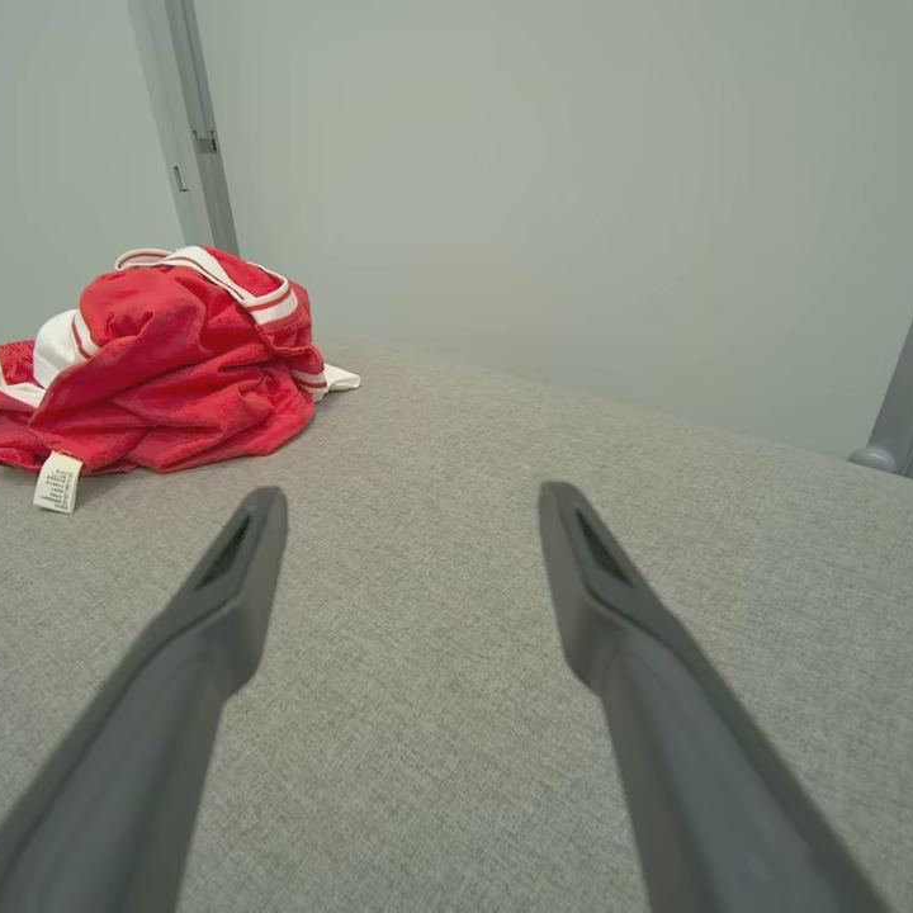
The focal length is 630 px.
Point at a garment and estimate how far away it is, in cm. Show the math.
Location: (171, 378)
Endpoints: (83, 290), (205, 463)
Apparent span = √((205 - 83)² + (463 - 290)²) = 212 px
Actual span ≈ 13.4 cm
Distance = focal length × actual span / apparent span = 630 × 13.4 / 212 = 39.8 cm
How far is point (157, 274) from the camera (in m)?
0.367
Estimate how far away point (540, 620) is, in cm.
24.9
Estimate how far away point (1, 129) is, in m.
0.758
